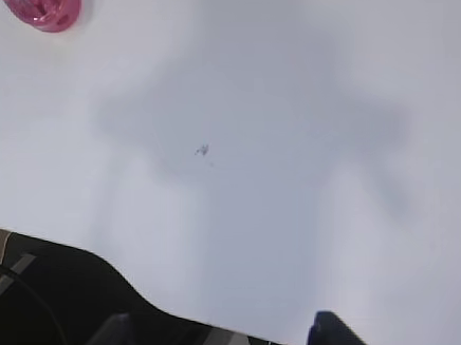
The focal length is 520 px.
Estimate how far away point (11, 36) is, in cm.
30.2
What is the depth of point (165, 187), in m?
0.30
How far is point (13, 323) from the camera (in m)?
0.68
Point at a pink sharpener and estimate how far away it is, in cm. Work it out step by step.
Pixel: (41, 4)
Endpoints: (10, 9), (80, 9)
Apparent span = 80 - 10 = 70 px
Real span: about 3.7 cm
Distance from the camera = focal length * real span / apparent span = 520 * 3.7 / 70 = 27.5 cm
